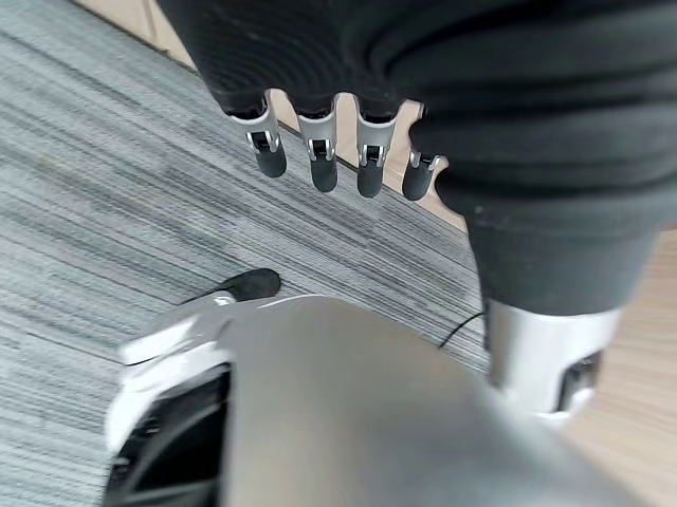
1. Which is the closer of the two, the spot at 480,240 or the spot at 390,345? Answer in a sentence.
Of the spot at 480,240 and the spot at 390,345, the one in front from the camera's view is the spot at 480,240.
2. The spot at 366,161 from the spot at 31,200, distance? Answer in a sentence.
The distance of the spot at 366,161 from the spot at 31,200 is about 594 mm.
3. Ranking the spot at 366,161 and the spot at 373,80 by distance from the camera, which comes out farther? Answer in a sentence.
Checking the spot at 366,161 against the spot at 373,80, the farther from the camera turns out to be the spot at 366,161.
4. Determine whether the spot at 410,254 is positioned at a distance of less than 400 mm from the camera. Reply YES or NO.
NO
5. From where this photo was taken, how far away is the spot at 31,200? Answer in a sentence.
Looking through the camera, the spot at 31,200 is about 507 mm away.
